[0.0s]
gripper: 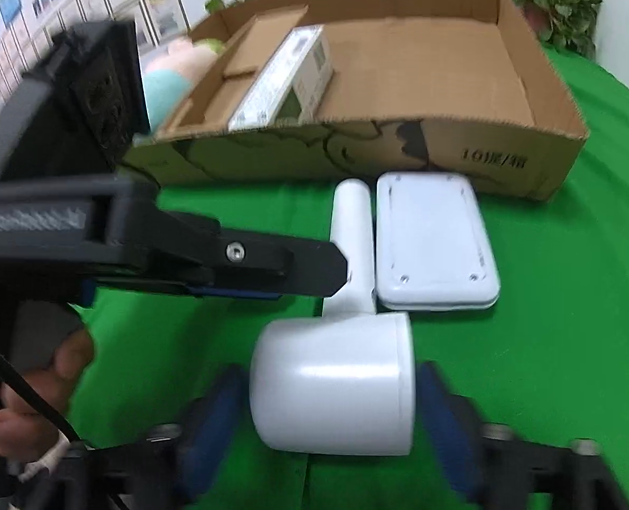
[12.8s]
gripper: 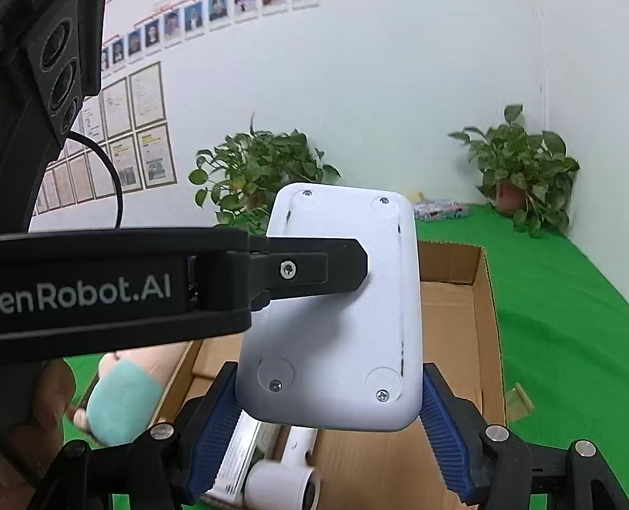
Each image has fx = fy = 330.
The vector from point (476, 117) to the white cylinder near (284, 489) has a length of 48.0 inches.
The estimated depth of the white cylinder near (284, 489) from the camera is 9.2 inches.
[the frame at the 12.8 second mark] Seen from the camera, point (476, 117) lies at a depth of 39.5 inches.
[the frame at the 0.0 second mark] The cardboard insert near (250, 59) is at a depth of 12.3 inches.
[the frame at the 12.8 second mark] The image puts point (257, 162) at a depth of 43.3 inches.
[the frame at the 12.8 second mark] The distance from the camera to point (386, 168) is 47.5 inches.
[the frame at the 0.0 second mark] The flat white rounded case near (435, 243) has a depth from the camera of 6.4 inches.
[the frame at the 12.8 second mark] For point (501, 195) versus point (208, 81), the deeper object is point (208, 81).
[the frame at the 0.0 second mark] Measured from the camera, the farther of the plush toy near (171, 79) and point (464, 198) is the plush toy near (171, 79).
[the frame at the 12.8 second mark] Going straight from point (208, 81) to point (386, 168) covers 34.3 inches.
